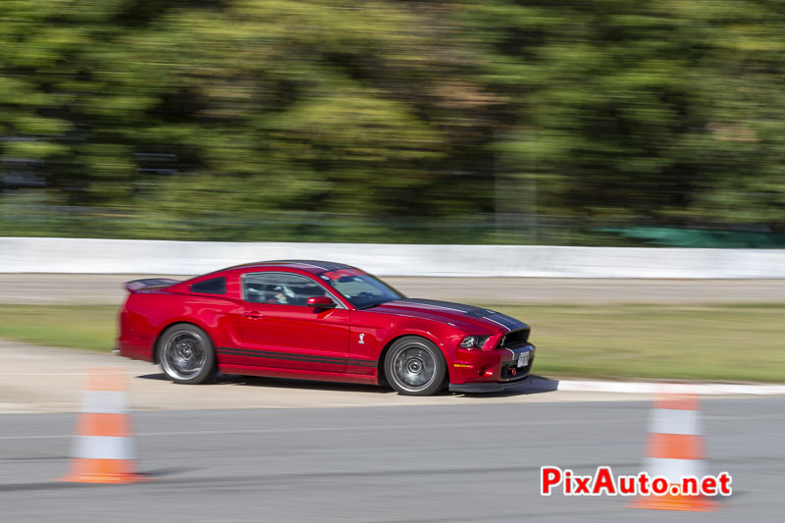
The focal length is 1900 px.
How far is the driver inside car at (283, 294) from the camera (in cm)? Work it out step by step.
Edge pixels: (267, 299), (294, 299)
True span ≈ 28.3 cm
Apparent span = 294 − 267 = 27 px
Depth = focal length × true span ÷ apparent span = 1900 × 28.3 ÷ 27 = 1991.5 cm
